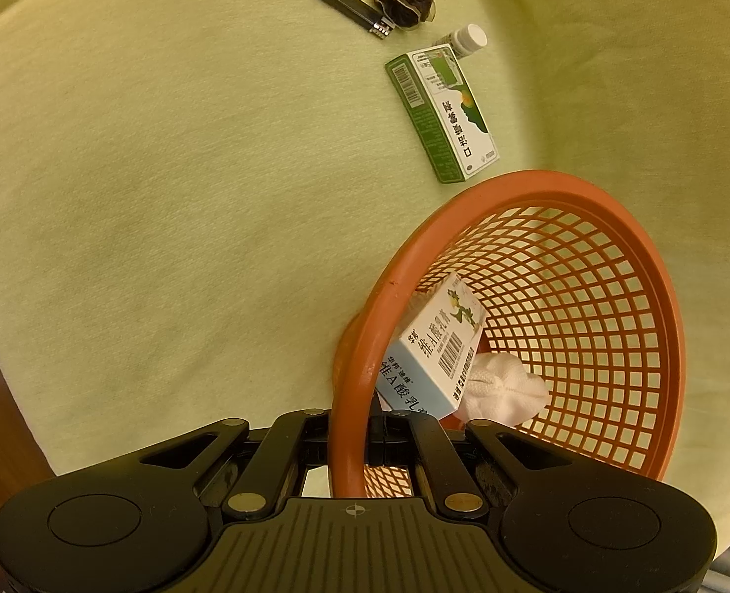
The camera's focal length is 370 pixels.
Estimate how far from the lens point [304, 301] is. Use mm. 236 millimetres
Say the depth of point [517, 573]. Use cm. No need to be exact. 4 centimetres
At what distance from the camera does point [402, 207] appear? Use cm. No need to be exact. 27 centimetres
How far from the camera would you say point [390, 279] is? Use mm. 91 millimetres
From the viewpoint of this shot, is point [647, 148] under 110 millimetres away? No
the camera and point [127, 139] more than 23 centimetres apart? No
